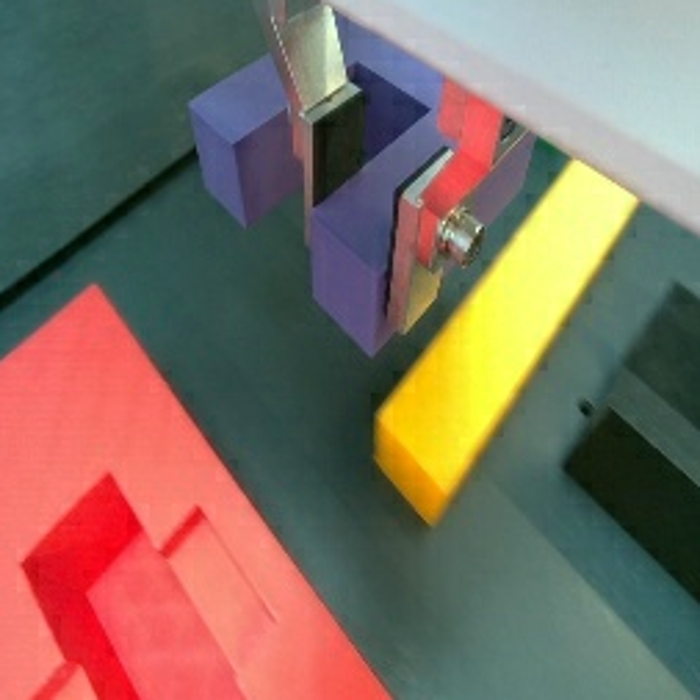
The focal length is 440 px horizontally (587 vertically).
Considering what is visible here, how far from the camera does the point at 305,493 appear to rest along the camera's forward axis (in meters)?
0.208

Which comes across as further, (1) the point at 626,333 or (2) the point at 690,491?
(1) the point at 626,333

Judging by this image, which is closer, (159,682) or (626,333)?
(159,682)

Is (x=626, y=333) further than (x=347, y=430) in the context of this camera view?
Yes

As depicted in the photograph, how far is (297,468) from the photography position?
0.213m

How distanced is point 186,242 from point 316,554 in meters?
0.168

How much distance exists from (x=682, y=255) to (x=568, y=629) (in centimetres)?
19.7

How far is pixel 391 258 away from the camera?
13.6 centimetres

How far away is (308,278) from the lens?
26.2 cm

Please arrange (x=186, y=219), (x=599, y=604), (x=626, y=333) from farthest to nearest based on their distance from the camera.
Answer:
(x=186, y=219), (x=626, y=333), (x=599, y=604)

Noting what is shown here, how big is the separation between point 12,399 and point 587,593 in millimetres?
248

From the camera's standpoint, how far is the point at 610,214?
0.772 ft

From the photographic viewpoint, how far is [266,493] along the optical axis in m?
0.207

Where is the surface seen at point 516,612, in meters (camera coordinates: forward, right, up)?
(0.188, 0.072, -0.086)

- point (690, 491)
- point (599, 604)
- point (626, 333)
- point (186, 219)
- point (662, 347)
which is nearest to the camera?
point (690, 491)

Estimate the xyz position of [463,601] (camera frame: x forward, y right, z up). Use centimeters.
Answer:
(18.9, 5.0, -8.3)

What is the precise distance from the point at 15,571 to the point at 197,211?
189mm

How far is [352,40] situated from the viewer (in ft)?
0.657

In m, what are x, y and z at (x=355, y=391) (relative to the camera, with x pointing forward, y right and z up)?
(0.231, 0.003, -0.017)

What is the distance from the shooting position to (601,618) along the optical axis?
188 mm

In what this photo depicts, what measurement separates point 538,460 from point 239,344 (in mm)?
164

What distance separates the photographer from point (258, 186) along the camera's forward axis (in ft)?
0.592
